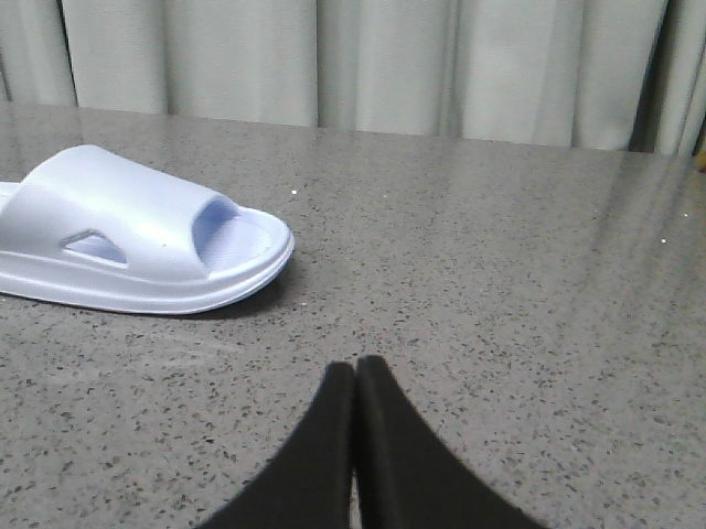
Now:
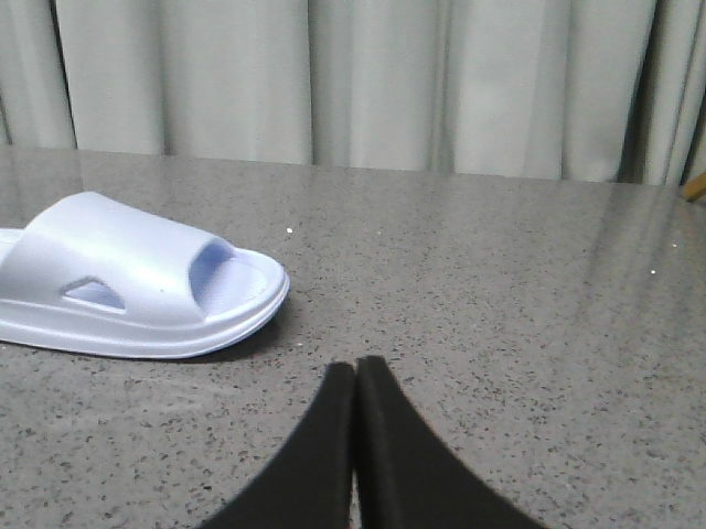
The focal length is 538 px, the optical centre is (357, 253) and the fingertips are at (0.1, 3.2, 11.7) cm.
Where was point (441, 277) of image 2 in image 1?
[448, 241]
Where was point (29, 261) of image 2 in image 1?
[28, 213]
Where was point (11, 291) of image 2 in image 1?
[10, 243]
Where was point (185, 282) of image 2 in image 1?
[189, 239]
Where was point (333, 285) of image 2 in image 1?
[338, 247]
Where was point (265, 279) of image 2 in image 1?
[270, 238]
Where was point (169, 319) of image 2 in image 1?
[171, 274]
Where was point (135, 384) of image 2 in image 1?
[137, 338]
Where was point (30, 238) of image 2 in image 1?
[29, 190]
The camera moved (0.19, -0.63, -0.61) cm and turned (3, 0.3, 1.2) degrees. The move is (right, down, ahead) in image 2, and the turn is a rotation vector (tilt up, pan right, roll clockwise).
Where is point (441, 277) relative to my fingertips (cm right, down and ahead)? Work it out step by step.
In image 1: (448, 241)
Lens distortion: small, but the point shifts too little to triangulate reliably
Depth by eye ≈ 37.4 cm
Right of the camera = (x - centre x) × depth / focal length = (441 - 357) × 37.4 / 538 = 5.8 cm
Down from the camera = (y - centre y) × depth / focal length = (277 - 253) × 37.4 / 538 = 1.7 cm
Offset = (right, down, depth) - fingertips = (5.8, 1.7, 37.4) - (0.1, 3.2, 11.7) = (5.7, -1.5, 25.7) cm
Between the fingers? no
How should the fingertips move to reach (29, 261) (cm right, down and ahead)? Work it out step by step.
In image 1: (28, 213)
Lens distortion: small
Corrected for the turn = (28, 213) rotated by (-3, -0.3, -1.2) degrees = (24, 248)
Disparity in y = 248 - 261 = -13 px
Pixels from centre = 248 - 253 = -5 px
Depth = (focal length × move down - pixels from centre × move ahead) / disparity = (538 × (-0.63) - (-5) × (-0.61)) / (-13) = (-338.94 - 3.05) / (-13) = -341.99 / (-13) = 26.3 cm
Right of the camera ≈ -15.8 cm
Down from the camera ≈ 0.4 cm
Offset = (right, down, depth) - fingertips = (-15.8, 0.4, 26.3) - (0.1, 3.2, 11.7) = (-15.9, -2.8, 14.6) cm
Between the fingers? no
